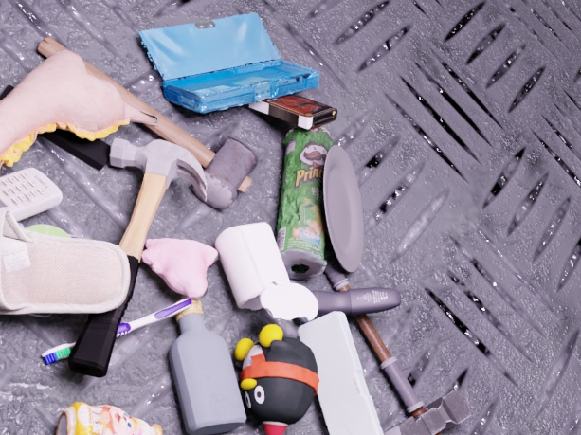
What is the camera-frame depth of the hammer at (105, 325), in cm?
102.4
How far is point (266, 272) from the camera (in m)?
1.051
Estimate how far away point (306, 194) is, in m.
1.173
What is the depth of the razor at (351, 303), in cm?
115.8
